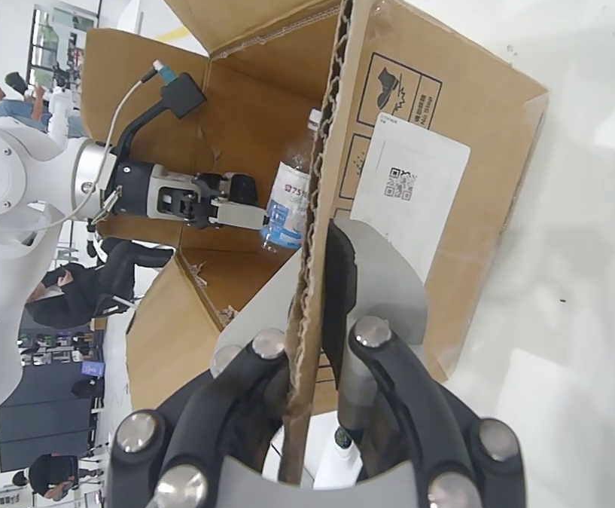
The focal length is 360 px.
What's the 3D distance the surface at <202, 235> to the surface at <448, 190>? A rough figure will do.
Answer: Approximately 33 centimeters.
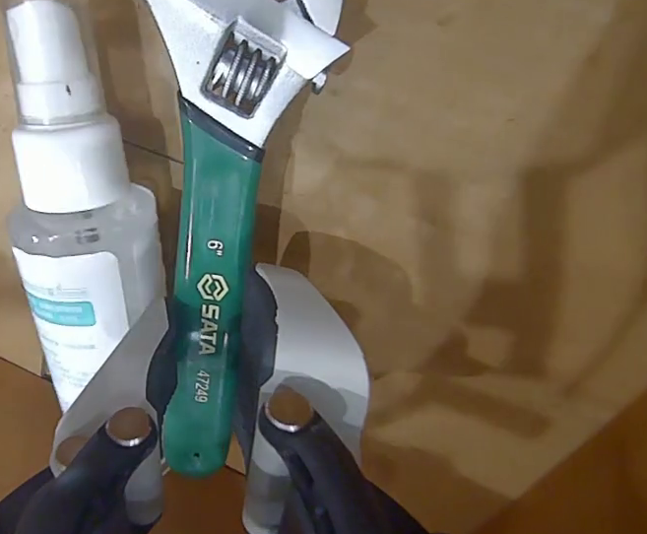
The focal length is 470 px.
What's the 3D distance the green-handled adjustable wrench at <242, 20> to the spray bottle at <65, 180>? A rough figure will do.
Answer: Approximately 5 centimeters.
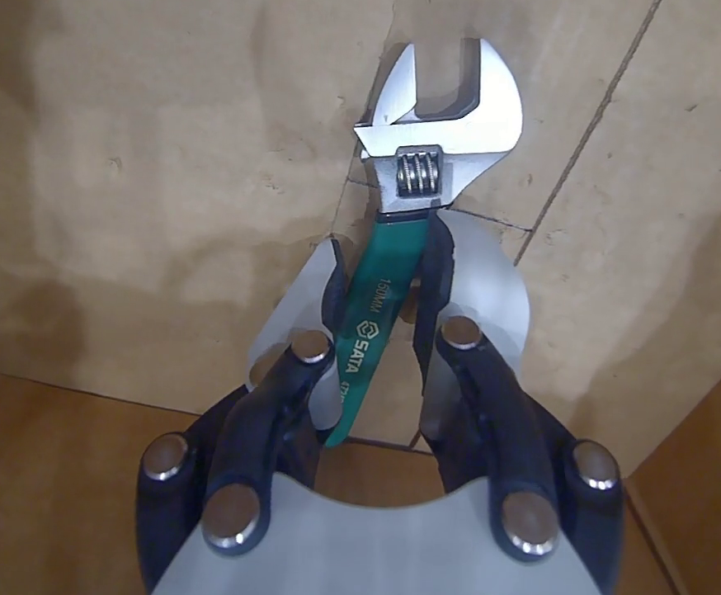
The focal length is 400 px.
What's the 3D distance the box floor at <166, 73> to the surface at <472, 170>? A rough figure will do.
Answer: Approximately 9 centimeters.
